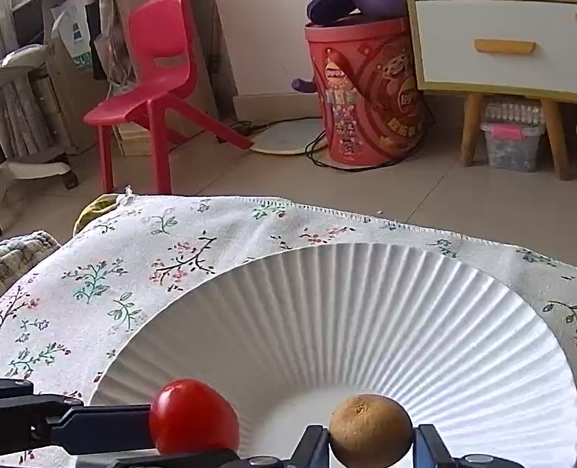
**Question:** How far away does the spot at (419, 111) sit from the point where this was shot in centimeters? Use a full sentence.
**Answer:** Looking through the camera, the spot at (419, 111) is about 118.0 centimeters away.

**Question:** What's the extra depth of the spot at (391, 145) beyond the spot at (564, 347) in centimeters? Use a full sentence.
**Answer:** Along the optical axis, the spot at (391, 145) is offset behind the spot at (564, 347) by 95.4 centimeters.

**Question:** Camera-to-spot at (452, 450) range in centimeters? Use a full sentence.
**Answer:** The distance between the lens and the spot at (452, 450) is 18.5 centimeters.

